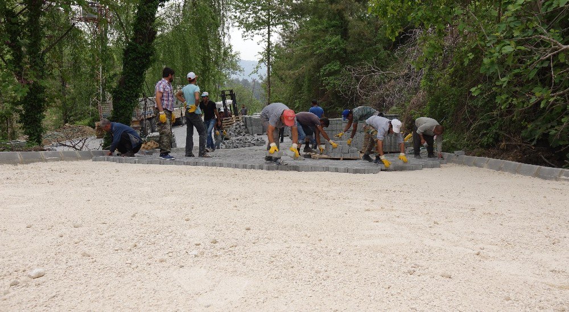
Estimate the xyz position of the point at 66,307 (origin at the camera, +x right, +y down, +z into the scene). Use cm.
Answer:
(-137, 95, 281)

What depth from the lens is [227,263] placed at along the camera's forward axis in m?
3.58

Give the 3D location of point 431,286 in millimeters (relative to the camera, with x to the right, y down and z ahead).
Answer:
(1032, 922, 3166)

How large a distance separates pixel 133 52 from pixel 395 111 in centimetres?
930

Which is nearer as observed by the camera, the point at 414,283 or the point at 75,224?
the point at 414,283

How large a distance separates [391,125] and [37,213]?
6.92 meters

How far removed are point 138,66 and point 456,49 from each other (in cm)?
872

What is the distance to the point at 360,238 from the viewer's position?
14.1ft

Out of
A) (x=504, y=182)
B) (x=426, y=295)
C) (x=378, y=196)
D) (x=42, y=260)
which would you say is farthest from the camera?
(x=504, y=182)

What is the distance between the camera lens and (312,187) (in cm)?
719

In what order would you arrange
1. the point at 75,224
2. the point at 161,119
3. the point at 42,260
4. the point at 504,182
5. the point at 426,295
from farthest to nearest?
the point at 161,119 > the point at 504,182 > the point at 75,224 > the point at 42,260 > the point at 426,295

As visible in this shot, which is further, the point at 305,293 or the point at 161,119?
the point at 161,119

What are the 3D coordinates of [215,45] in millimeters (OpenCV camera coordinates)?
(-2176, -3521, 14266)

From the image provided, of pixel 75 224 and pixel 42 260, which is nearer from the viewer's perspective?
pixel 42 260

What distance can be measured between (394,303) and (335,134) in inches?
420

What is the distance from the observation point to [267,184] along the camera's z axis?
7.33 metres

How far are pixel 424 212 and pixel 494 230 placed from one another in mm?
942

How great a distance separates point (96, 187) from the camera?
6840 mm

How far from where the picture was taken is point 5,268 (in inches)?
135

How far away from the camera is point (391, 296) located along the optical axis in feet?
9.86

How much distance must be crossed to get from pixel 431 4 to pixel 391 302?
754cm

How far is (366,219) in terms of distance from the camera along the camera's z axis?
5.09m

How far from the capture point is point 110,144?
12516mm
